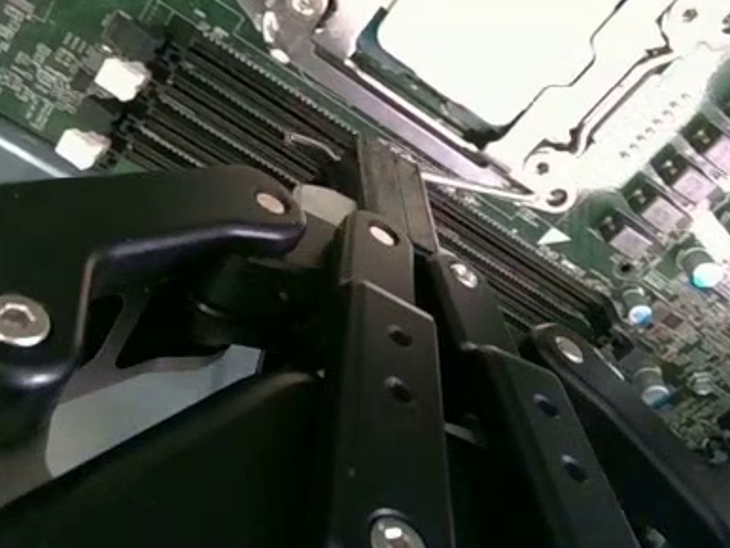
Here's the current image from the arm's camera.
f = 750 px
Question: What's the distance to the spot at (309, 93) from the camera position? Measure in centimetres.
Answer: 17.6 centimetres

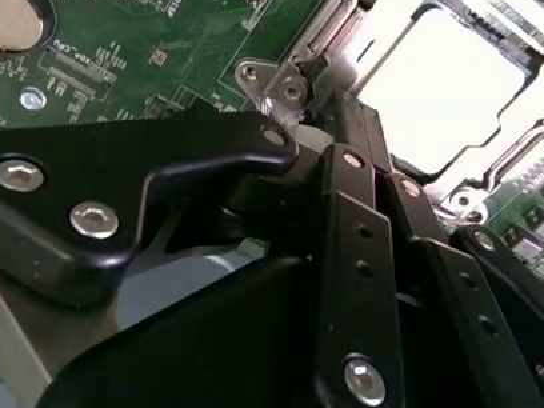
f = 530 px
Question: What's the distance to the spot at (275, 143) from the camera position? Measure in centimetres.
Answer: 11.1 centimetres

